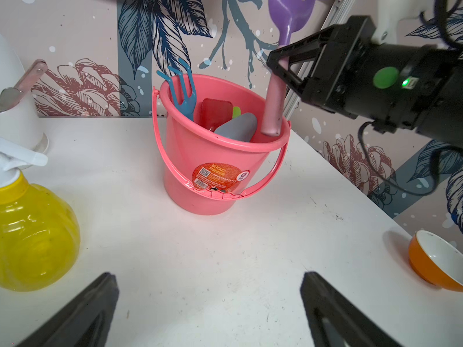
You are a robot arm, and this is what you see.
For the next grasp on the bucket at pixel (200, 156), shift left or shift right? Left, as far as I can tell.
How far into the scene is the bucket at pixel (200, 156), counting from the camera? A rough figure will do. Looks like 26 centimeters.
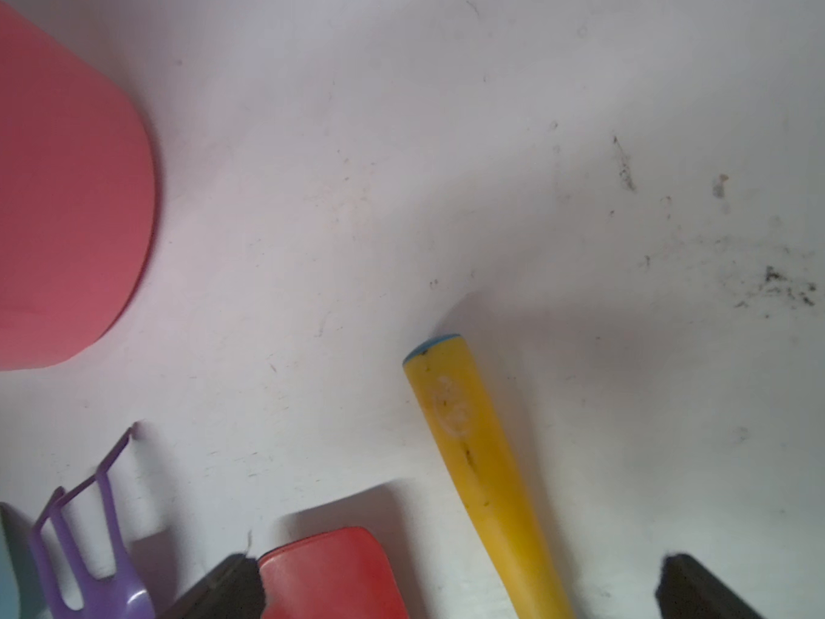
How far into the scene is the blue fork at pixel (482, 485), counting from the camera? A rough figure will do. Looks like 14 centimeters.
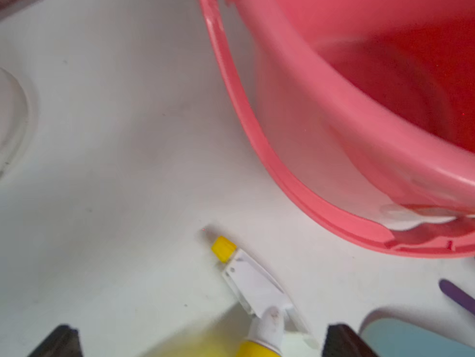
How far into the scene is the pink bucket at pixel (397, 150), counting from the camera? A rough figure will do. Looks like 9 centimeters.
